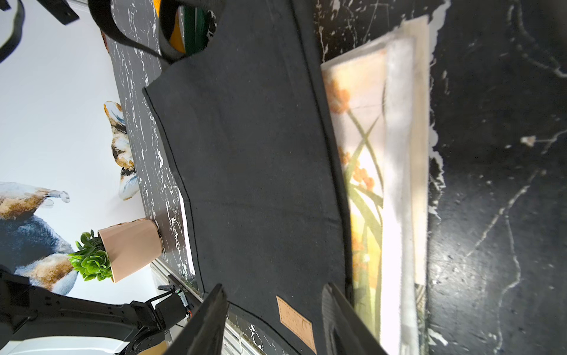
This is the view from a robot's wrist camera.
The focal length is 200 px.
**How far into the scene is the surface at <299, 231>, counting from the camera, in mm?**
164 millimeters

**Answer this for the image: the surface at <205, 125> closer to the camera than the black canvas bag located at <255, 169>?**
nope

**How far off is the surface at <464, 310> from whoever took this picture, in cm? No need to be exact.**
13 centimeters

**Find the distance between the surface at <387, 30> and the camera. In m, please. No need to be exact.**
0.13 meters

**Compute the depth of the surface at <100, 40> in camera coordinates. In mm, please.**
577 millimeters

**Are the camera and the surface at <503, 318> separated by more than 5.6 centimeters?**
yep

